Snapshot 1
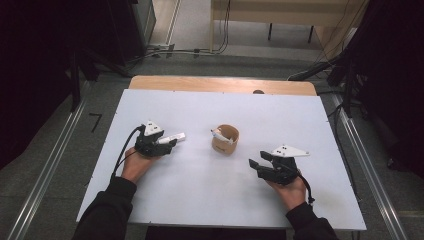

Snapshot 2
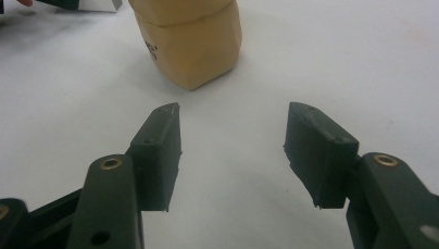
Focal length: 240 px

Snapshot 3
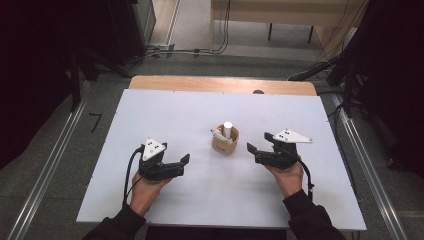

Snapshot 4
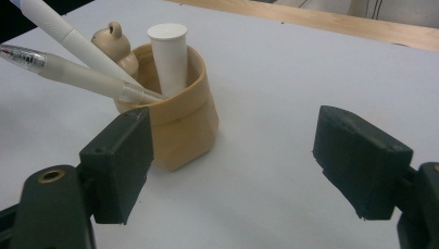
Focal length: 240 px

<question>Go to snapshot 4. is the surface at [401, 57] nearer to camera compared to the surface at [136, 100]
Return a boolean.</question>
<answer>false</answer>
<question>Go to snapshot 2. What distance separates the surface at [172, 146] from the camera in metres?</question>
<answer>0.089 m.</answer>
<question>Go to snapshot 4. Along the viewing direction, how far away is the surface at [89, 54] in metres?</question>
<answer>0.140 m, roughly.</answer>
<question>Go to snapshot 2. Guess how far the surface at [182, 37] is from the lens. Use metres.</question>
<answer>It's roughly 0.145 m from the lens.</answer>
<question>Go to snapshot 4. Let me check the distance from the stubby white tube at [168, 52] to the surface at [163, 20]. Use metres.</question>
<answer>Approximately 0.278 m.</answer>
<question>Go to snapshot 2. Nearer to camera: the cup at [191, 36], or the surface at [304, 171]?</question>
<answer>It's the surface at [304, 171].</answer>
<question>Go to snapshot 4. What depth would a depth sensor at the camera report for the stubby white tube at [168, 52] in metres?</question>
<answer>It's 0.159 m away.</answer>
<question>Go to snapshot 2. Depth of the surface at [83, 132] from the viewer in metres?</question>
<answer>0.176 m or so.</answer>
